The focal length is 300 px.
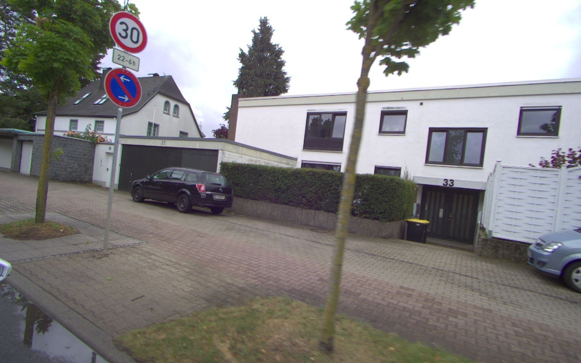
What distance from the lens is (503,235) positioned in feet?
25.1

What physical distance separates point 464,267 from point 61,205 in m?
10.8

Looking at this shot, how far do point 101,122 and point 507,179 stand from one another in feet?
101

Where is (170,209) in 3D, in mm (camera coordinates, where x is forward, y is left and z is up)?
(10471, 4258, -669)

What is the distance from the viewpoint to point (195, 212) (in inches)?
413

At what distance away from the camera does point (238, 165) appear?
12001mm

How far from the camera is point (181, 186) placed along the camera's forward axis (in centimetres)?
1001

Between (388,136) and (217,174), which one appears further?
(388,136)

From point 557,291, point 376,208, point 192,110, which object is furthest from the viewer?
point 192,110

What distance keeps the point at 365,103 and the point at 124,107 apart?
412cm

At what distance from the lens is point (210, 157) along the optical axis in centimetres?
1312

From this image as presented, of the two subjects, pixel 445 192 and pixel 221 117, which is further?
pixel 221 117

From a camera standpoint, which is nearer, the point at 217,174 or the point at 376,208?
the point at 376,208

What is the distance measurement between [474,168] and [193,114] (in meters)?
28.7

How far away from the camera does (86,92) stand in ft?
112

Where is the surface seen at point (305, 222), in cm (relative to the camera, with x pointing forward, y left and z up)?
(1041, -49, -111)

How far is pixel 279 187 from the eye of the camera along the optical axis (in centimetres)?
1096

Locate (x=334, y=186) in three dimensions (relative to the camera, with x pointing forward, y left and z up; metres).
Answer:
(9.84, -1.42, 0.10)

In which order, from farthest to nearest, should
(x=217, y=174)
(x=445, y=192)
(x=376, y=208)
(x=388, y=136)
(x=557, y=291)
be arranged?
(x=388, y=136) > (x=445, y=192) > (x=217, y=174) > (x=376, y=208) > (x=557, y=291)

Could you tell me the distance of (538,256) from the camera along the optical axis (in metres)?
6.03

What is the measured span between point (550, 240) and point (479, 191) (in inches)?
300

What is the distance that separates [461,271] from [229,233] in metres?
5.26

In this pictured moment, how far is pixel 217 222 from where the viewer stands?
28.9 feet
